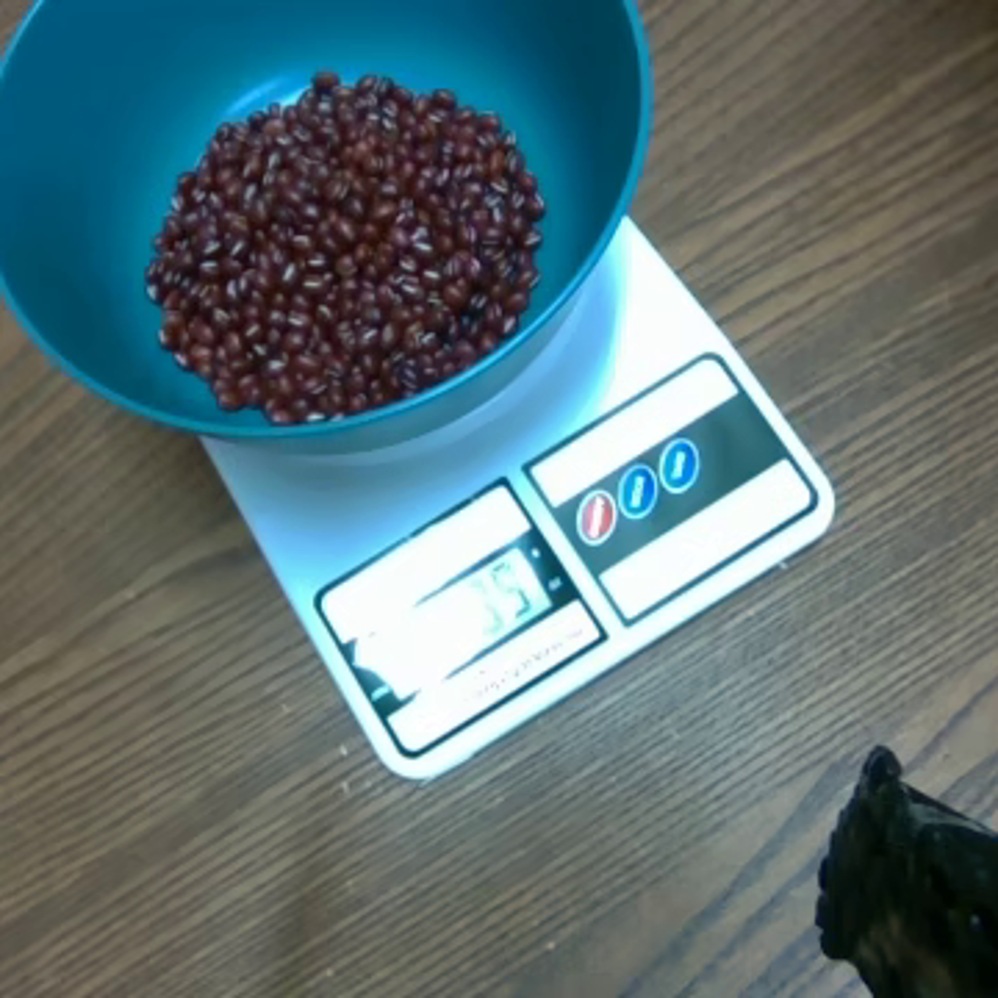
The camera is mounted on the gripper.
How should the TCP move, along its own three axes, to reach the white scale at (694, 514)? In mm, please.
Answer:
Right: 80mm; down: 46mm; forward: 163mm
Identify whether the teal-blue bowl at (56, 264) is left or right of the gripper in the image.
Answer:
Left
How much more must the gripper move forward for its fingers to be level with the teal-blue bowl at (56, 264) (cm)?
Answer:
17.2cm
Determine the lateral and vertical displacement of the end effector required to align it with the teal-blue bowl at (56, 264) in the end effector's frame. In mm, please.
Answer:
Left: 97mm; up: 24mm
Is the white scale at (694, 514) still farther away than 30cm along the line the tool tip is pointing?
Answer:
Nope
